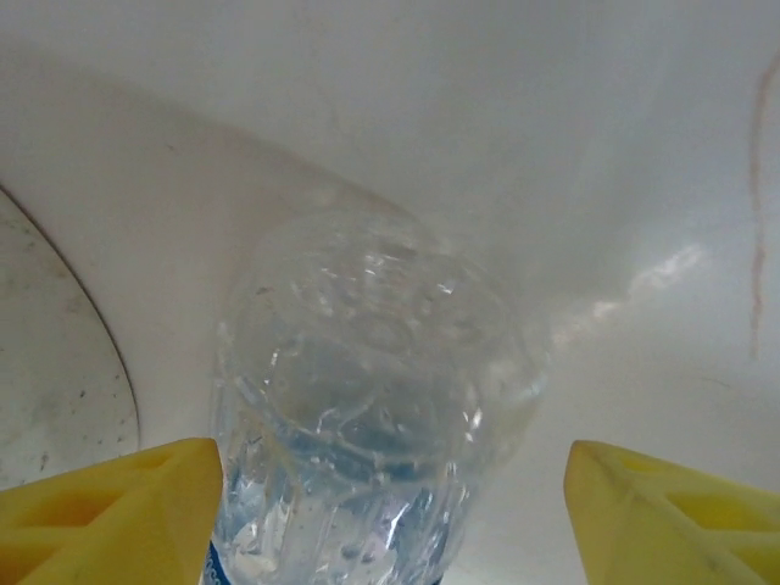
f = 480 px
Looking down the gripper's axis, the fingertips are behind the bottle by 0.041 metres.
